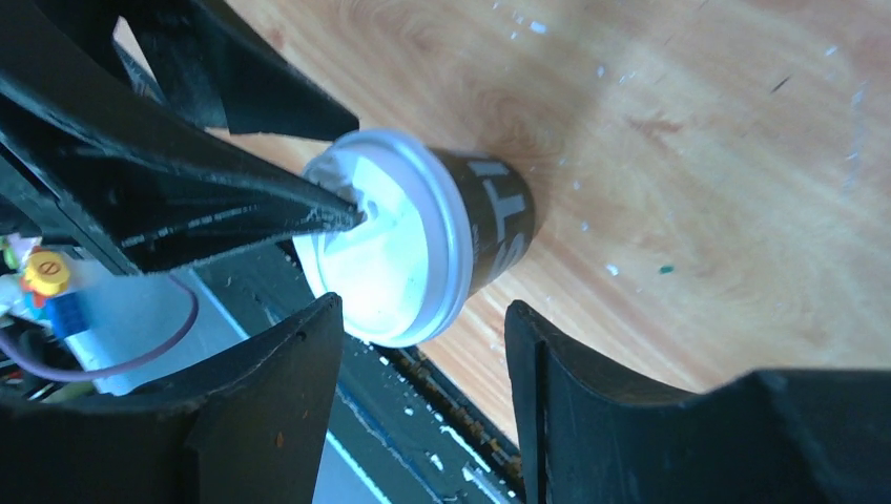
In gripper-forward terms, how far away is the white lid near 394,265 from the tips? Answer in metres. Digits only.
0.023

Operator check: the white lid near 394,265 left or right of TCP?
left

